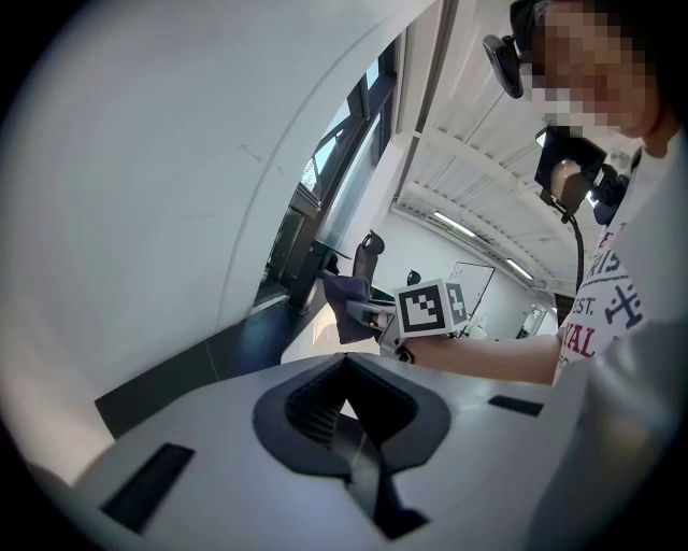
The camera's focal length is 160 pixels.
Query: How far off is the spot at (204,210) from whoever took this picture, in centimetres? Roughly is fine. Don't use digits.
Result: Fifteen centimetres
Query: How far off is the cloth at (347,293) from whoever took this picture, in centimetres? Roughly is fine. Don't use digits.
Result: Thirty-two centimetres
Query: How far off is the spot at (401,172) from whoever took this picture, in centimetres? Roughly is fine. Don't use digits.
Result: Two hundred eighty centimetres
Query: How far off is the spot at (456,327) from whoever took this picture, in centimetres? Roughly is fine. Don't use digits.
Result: Sixteen centimetres
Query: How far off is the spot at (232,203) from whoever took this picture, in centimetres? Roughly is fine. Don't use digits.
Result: Nineteen centimetres
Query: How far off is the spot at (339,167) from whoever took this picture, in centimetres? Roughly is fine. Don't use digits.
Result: One hundred one centimetres
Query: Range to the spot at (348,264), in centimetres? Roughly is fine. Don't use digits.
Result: One hundred ninety-nine centimetres
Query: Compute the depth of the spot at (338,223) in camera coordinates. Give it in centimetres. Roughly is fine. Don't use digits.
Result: Two hundred twenty-four centimetres
